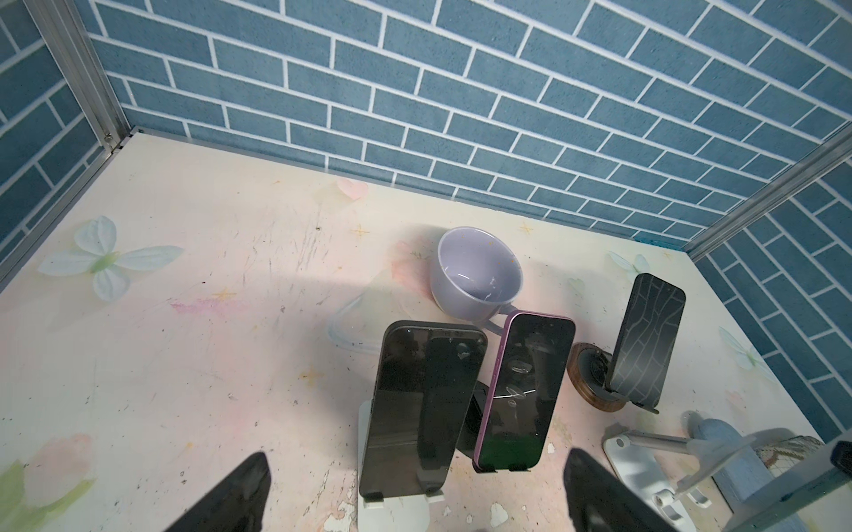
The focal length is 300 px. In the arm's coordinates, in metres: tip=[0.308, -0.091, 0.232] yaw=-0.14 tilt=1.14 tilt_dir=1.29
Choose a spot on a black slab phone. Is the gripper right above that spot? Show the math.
Black slab phone: at (424, 404)
Where the gripper would land: (336, 512)
Gap right in the picture ≈ 0.040 m
Gap up in the picture ≈ 0.051 m
Picture right, in the arm's axes = (cos(yaw), sin(yaw)) = (cos(-0.14), sin(-0.14)) = (0.990, -0.140)
Picture up, in the arm's axes = (-sin(yaw), cos(yaw)) = (0.140, 0.990)
Move = gap right × picture right + gap up × picture up = 0.040 × (0.990, -0.140) + 0.051 × (0.140, 0.990) = (0.047, 0.045) m
New position = tip + move = (0.308, -0.091) + (0.047, 0.045) = (0.355, -0.046) m
Distance to move = √(0.047² + 0.045²) = 0.065 m
Lined up (within 0.02 m)? 0.065 ≥ 0.02, so no
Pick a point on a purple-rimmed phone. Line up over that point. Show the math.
Purple-rimmed phone: at (525, 391)
Where the gripper would land: (336, 512)
Gap right in the picture ≈ 0.149 m
Gap up in the picture ≈ 0.081 m
Picture right, in the arm's axes = (cos(yaw), sin(yaw)) = (cos(-0.14), sin(-0.14)) = (0.990, -0.140)
Picture up, in the arm's axes = (-sin(yaw), cos(yaw)) = (0.140, 0.990)
Move = gap right × picture right + gap up × picture up = 0.149 × (0.990, -0.140) + 0.081 × (0.140, 0.990) = (0.159, 0.059) m
New position = tip + move = (0.308, -0.091) + (0.159, 0.059) = (0.467, -0.032) m
Distance to move = √(0.159² + 0.059²) = 0.170 m
Lined up already (within 0.02 m)? 0.170 ≥ 0.02, so no
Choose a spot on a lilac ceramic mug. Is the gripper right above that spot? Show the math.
Lilac ceramic mug: at (477, 276)
Where the gripper would land: (336, 512)
Gap right in the picture ≈ 0.160 m
Gap up in the picture ≈ 0.264 m
Picture right, in the arm's axes = (cos(yaw), sin(yaw)) = (cos(-0.14), sin(-0.14)) = (0.990, -0.140)
Picture up, in the arm's axes = (-sin(yaw), cos(yaw)) = (0.140, 0.990)
Move = gap right × picture right + gap up × picture up = 0.160 × (0.990, -0.140) + 0.264 × (0.140, 0.990) = (0.195, 0.239) m
New position = tip + move = (0.308, -0.091) + (0.195, 0.239) = (0.503, 0.148) m
Distance to move = √(0.195² + 0.239²) = 0.308 m
Lined up (within 0.02 m)? 0.308 ≥ 0.02, so no
